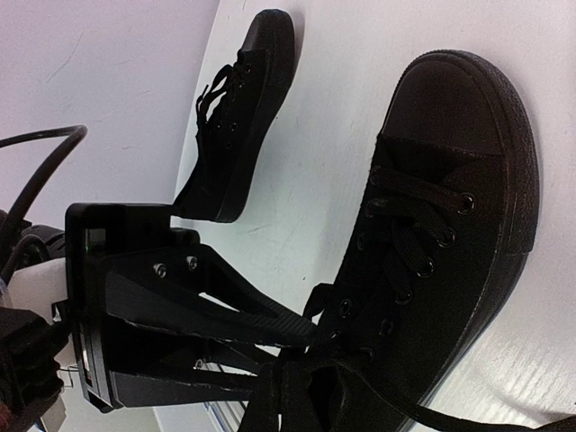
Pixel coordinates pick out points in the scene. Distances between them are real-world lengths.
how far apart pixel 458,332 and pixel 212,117 Around 291 millimeters.
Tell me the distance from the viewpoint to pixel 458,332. It's 115 millimeters away.
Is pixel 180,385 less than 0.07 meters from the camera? No.
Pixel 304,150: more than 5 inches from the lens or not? Yes.
